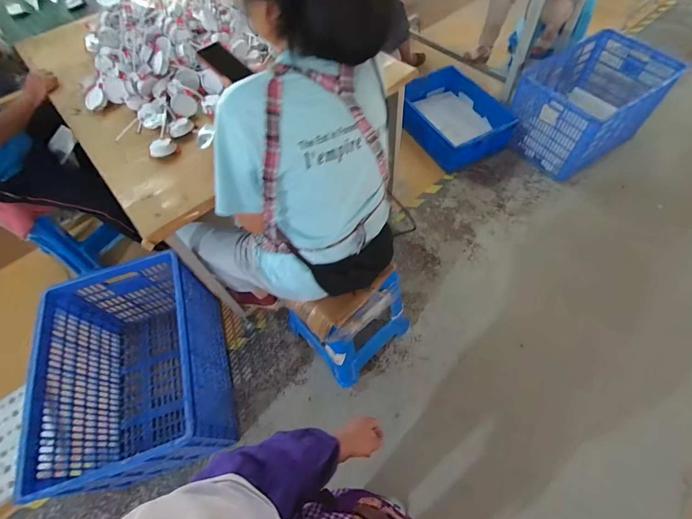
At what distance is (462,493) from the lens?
1.224m

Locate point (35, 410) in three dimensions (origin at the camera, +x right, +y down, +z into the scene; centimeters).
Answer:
(-88.2, 42.7, 102.5)

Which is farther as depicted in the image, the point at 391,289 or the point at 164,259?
the point at 164,259

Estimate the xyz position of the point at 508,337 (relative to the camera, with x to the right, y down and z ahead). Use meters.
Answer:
(0.693, 0.332, 1.461)

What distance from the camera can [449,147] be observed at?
1808mm

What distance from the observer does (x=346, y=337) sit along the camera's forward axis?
105.8 cm

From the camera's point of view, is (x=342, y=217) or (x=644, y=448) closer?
(x=342, y=217)

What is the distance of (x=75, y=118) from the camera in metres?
1.110

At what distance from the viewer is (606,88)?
1993 millimetres

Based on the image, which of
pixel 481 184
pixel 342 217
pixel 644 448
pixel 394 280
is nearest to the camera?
pixel 342 217

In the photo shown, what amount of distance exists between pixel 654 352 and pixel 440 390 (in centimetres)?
97.6

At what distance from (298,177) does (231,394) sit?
105.6 centimetres

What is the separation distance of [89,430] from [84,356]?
25.2 centimetres

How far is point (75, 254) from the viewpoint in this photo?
1587mm

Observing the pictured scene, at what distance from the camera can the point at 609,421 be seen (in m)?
1.422

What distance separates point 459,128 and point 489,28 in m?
0.583

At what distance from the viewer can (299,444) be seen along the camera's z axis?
50.1 centimetres

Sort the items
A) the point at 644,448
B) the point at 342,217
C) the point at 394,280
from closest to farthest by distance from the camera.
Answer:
the point at 342,217, the point at 394,280, the point at 644,448

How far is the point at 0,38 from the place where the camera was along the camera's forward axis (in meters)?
1.242

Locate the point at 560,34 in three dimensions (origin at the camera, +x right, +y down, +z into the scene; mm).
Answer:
(1225, -1283, 1909)

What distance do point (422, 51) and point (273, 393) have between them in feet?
7.637

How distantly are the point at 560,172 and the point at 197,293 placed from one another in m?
1.841

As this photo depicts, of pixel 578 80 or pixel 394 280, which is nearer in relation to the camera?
pixel 394 280
